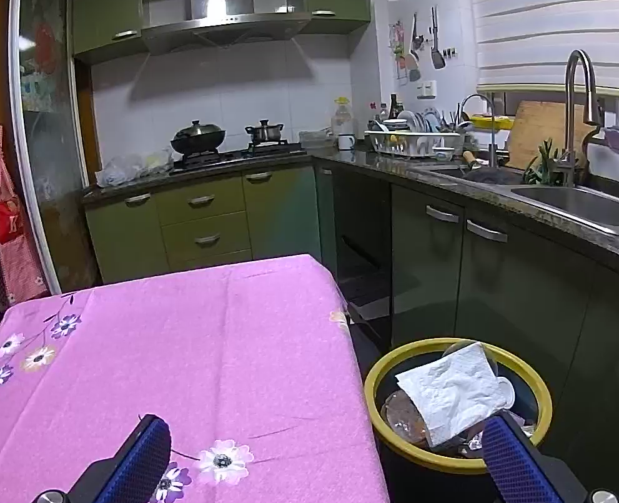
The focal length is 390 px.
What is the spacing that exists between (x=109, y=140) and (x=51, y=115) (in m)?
0.728

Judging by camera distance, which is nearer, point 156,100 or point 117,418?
point 117,418

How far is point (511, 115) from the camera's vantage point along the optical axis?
1.424 metres

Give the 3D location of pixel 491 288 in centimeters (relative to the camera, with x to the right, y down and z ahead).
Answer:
(43.1, 7.6, 84.0)

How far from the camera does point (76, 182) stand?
1.840 meters

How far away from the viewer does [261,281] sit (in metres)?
0.619

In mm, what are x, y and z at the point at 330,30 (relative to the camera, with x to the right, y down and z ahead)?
(122, -1492, 2276)

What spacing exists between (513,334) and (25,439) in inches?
36.12

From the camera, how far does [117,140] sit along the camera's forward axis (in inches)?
88.19

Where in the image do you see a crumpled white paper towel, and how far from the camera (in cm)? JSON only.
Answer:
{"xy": [453, 393], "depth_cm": 40.2}

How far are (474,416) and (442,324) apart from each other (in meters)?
0.731

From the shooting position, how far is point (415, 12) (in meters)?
1.769

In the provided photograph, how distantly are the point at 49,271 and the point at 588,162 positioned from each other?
203.1 cm

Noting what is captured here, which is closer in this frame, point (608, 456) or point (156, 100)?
point (608, 456)

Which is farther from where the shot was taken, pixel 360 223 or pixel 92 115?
pixel 92 115

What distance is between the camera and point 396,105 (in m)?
2.033

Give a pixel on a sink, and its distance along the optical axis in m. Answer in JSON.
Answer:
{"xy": [584, 209], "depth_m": 0.748}

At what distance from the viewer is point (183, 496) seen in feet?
0.833

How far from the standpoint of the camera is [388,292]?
1442 mm
